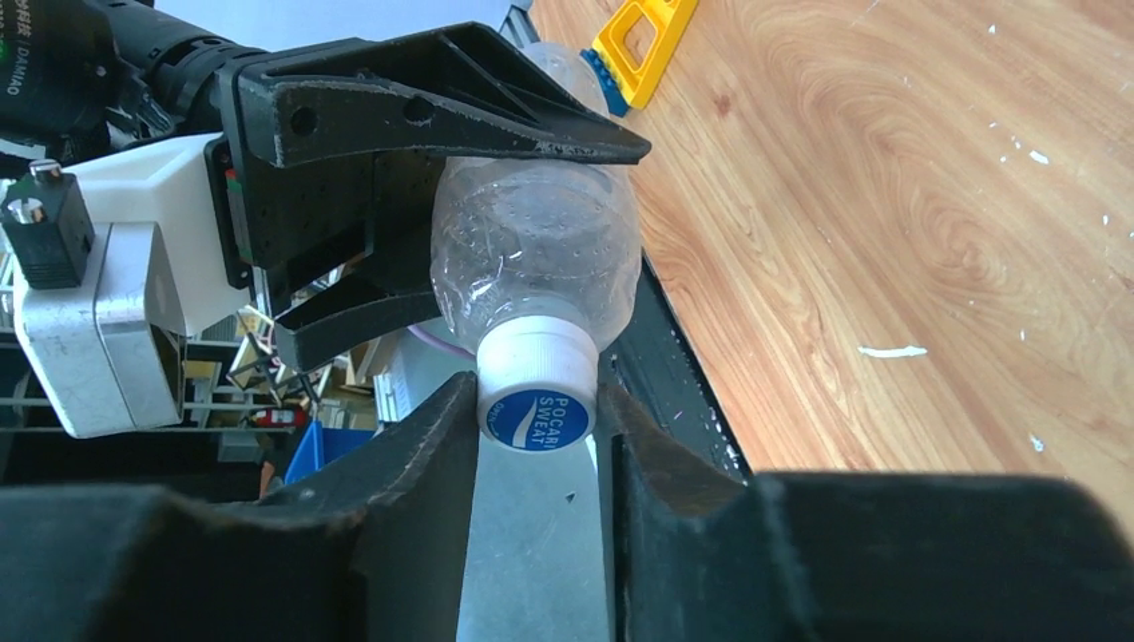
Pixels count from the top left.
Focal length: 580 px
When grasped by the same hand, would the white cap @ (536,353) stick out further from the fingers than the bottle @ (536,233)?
no

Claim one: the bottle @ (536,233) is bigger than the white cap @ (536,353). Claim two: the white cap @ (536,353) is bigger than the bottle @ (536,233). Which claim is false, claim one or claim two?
claim two

